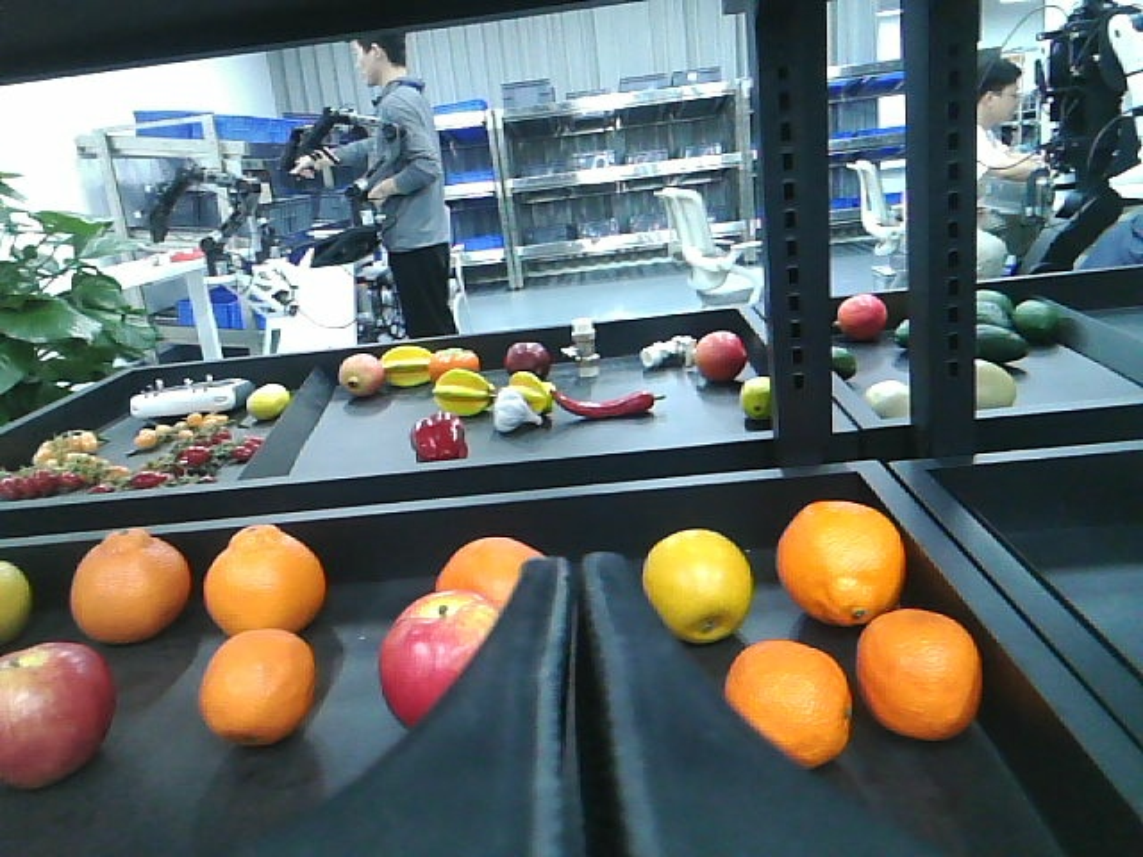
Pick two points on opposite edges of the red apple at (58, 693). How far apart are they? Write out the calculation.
Real size: about 8.8 cm
Edge pixels: (58, 643), (58, 779)
Size in pixels = 779 - 643 = 136 px
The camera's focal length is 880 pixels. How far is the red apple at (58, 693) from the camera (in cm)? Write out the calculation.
Depth = focal length * real size / size in pixels = 880 * 8.8 / 136 = 56.9 cm
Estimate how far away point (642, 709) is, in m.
0.079
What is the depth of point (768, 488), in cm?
80.2
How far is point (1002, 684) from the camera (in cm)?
51.5
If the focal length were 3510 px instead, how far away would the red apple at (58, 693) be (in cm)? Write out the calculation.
Depth = focal length * real size / size in pixels = 3510 * 8.8 / 136 = 227.1 cm
